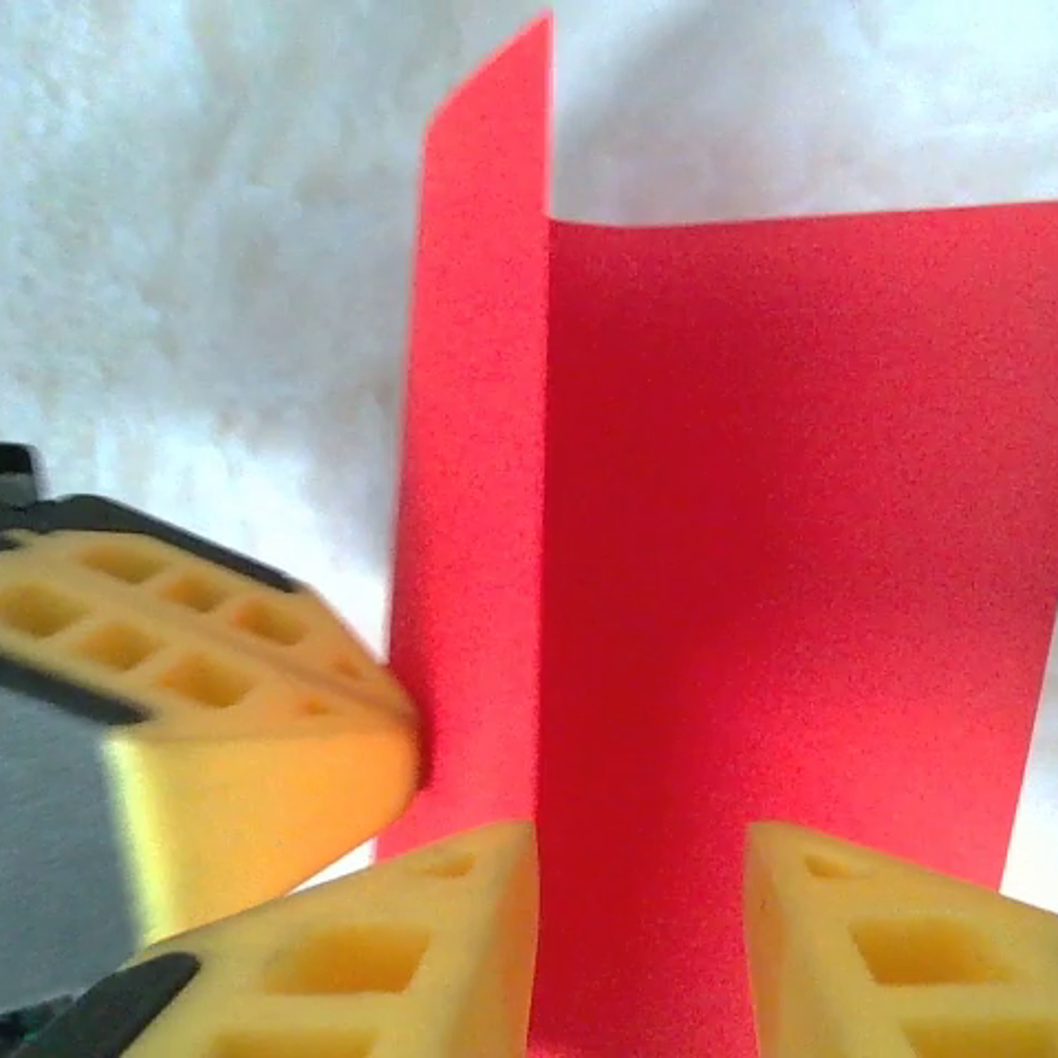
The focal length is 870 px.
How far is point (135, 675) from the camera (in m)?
0.109
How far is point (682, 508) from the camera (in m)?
0.158
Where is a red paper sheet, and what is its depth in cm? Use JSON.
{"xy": [741, 479], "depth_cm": 15.0}
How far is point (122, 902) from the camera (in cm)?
10.5
